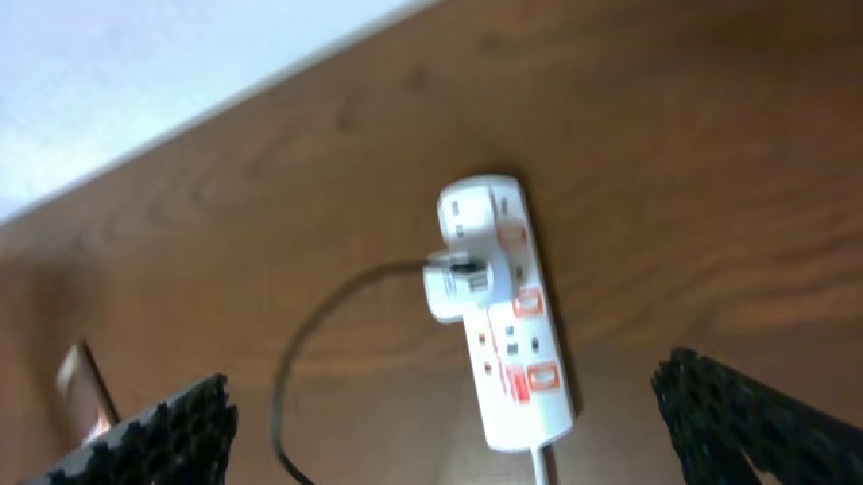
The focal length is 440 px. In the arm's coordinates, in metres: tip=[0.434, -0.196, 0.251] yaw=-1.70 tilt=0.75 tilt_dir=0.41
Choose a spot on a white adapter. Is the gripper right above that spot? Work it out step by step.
White adapter: at (487, 291)
Going straight down, the gripper lands at: (582, 348)
Error right in the image ~ -0.054 m
Error up in the image ~ 0.040 m
Image right, in the arm's axes = (cos(yaw), sin(yaw)) = (cos(-1.70), sin(-1.70)) = (-0.129, -0.992)
Image up, in the arm's axes = (-sin(yaw), cos(yaw)) = (0.992, -0.129)
Move = error right * image right + error up * image up = -0.054 * (-0.129, -0.992) + 0.040 * (0.992, -0.129) = (0.047, 0.048) m
Goal = tip + move = (0.434, -0.196) + (0.047, 0.048) = (0.481, -0.148) m
Distance to move = sqrt(0.047**2 + 0.048**2) = 0.067 m
Lined up (within 0.02 m)? 0.067 >= 0.02, so no
